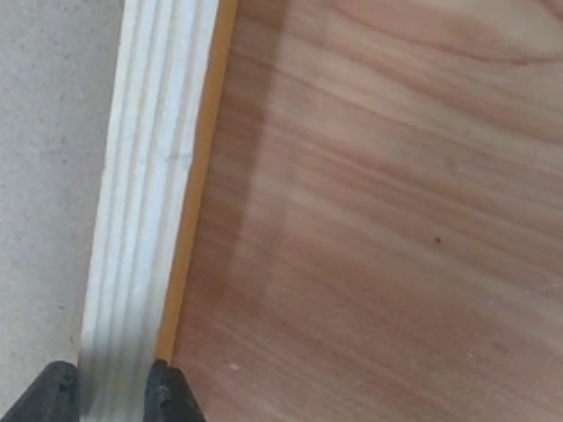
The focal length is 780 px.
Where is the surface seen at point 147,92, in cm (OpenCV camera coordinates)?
(-2.4, -2.1, 13.9)

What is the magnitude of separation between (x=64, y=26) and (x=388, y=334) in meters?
0.083

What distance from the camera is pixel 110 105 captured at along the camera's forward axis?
0.459 feet

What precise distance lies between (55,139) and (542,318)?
0.310ft

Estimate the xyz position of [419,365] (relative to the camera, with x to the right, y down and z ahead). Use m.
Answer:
(0.026, 0.030, 0.153)

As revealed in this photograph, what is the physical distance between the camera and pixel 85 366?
148 millimetres

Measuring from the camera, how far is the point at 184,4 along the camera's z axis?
135 mm

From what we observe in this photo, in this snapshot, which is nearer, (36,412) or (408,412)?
(36,412)

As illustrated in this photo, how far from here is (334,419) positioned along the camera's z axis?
15.8cm

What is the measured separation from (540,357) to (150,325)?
0.236 feet

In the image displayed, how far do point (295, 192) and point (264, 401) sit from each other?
0.045 m

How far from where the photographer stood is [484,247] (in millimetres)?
146

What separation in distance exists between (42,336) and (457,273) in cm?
8.3

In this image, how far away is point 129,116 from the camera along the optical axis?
0.140 m

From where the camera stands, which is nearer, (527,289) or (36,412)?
(36,412)

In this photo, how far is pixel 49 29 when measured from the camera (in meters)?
0.138

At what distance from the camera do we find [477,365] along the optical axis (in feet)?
0.498

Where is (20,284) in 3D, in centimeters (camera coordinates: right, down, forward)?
(-5.4, 1.5, 15.2)

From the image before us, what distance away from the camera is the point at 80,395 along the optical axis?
0.149m
